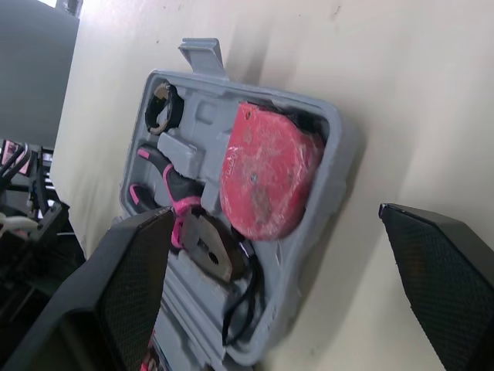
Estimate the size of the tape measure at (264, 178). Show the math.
Actual span ~ 5.6 cm
Edge pixels: (246, 237), (285, 116)
Apparent span = sqrt((285 - 246)**2 + (237 - 116)**2) = 127 px
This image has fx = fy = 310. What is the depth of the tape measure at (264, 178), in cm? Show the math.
Distance from the camera = focal length * actual span / apparent span = 310 * 5.6 / 127 = 13.7 cm
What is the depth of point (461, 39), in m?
0.097
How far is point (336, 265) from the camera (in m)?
0.120
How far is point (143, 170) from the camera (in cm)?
26.9
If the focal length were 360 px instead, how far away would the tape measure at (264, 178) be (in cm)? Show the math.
Distance from the camera = focal length * actual span / apparent span = 360 * 5.6 / 127 = 15.9 cm
